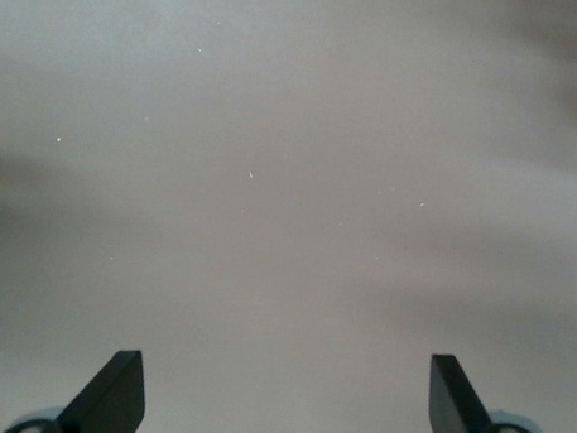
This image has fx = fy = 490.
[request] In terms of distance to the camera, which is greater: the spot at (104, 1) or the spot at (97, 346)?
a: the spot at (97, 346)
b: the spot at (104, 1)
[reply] a: the spot at (97, 346)
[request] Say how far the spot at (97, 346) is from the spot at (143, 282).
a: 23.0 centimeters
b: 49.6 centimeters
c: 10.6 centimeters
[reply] c: 10.6 centimeters
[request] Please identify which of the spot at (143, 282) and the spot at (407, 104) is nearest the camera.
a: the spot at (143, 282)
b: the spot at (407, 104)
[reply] b: the spot at (407, 104)
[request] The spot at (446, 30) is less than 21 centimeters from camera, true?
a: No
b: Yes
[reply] a: No
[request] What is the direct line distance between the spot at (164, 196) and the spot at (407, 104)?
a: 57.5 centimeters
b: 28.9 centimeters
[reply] b: 28.9 centimeters
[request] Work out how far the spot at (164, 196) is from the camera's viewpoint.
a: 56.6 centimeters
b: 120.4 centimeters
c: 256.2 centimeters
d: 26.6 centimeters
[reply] a: 56.6 centimeters
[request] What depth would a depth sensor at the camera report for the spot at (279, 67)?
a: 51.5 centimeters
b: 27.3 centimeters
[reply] a: 51.5 centimeters
